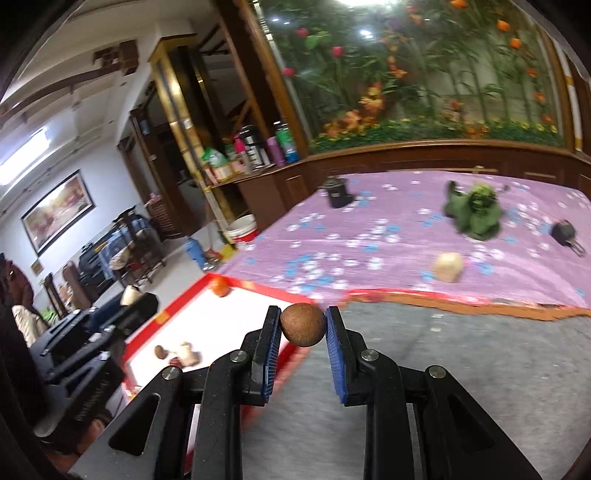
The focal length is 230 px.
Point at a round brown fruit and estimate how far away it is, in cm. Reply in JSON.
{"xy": [302, 324], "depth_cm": 10.1}
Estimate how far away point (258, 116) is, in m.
1.42
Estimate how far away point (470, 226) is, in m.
0.30
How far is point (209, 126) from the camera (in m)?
1.86
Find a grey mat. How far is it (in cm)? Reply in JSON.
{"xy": [461, 369], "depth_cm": 15.3}
